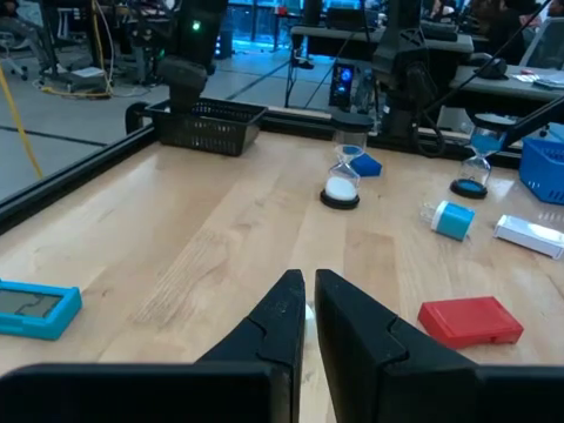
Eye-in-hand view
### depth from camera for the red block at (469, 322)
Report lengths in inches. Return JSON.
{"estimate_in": 10.6}

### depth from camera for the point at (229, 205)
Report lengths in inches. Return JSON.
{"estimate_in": 16.4}

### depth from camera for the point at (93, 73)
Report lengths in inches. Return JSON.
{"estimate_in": 145.0}

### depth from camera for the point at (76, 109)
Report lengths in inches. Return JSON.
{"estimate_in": 127.6}

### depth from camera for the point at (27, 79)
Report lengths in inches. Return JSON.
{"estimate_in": 150.3}

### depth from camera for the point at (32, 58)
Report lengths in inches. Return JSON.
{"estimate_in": 161.2}

